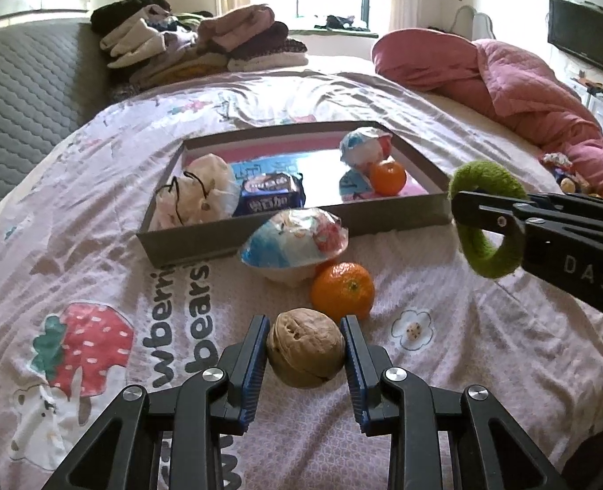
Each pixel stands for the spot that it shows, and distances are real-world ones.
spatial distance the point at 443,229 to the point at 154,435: 27 centimeters
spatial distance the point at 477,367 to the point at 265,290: 16 centimeters
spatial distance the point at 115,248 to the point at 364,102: 57 centimeters
